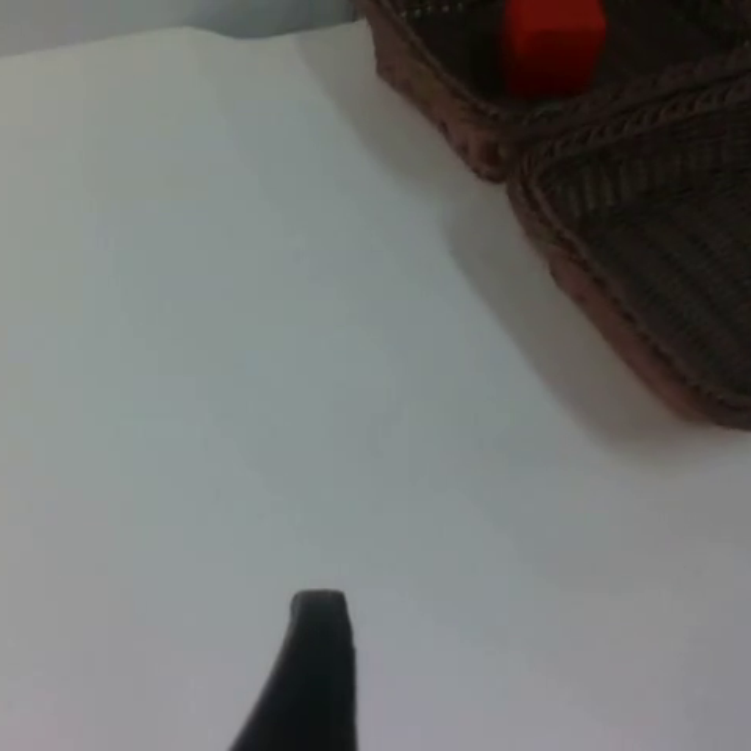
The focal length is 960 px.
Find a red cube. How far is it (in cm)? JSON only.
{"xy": [551, 38], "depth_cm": 57.1}
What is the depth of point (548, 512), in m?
0.468
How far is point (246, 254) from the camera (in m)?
0.563
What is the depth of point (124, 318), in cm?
53.6
